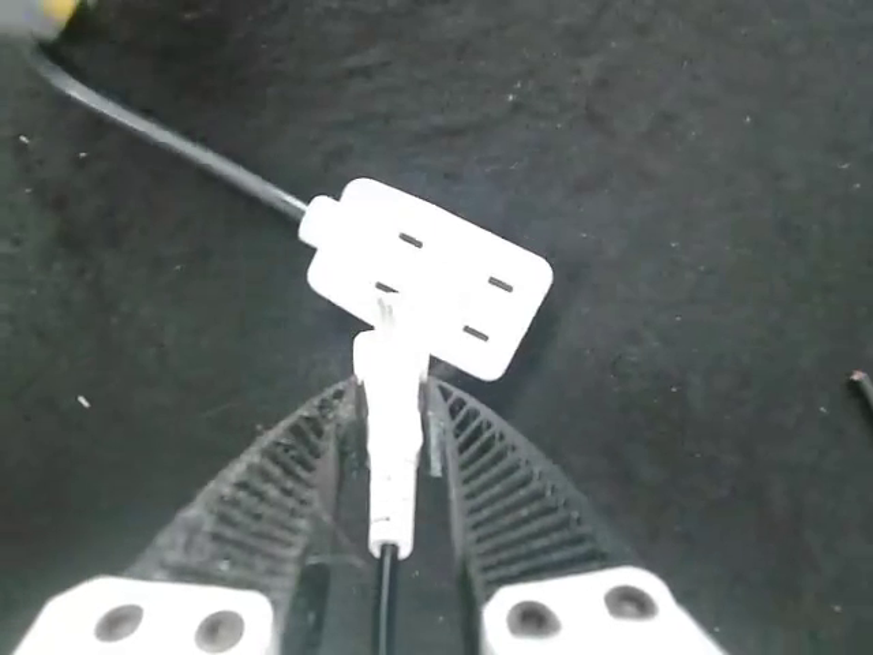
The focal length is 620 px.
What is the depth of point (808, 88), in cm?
15.0
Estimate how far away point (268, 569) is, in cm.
8.1
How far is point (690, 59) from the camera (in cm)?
15.0
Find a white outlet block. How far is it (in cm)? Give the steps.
Pixel: (478, 287)
Endpoints: (305, 217), (528, 327)
Apparent size = sqrt((528 - 305)^2 + (327 - 217)^2) = 249 px
True size: about 5.6 cm
Distance from the camera = focal length * true size / apparent size = 620 * 5.6 / 249 = 13.9 cm
